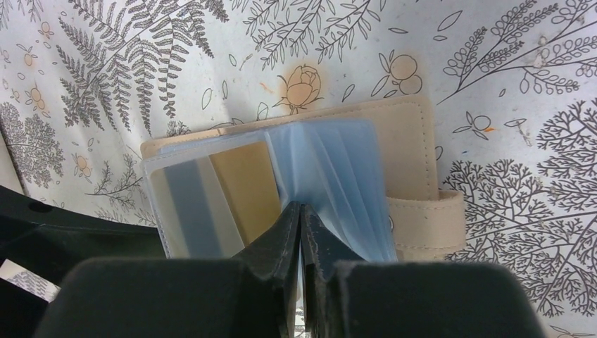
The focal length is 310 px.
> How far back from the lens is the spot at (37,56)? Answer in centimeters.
About 20.8cm
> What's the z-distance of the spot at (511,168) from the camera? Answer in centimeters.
About 11.5cm
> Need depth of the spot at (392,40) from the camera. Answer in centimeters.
About 11.9cm
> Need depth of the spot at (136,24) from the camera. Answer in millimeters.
About 167mm
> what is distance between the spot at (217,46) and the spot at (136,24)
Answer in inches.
About 2.2in
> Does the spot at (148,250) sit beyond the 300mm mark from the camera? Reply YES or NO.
NO
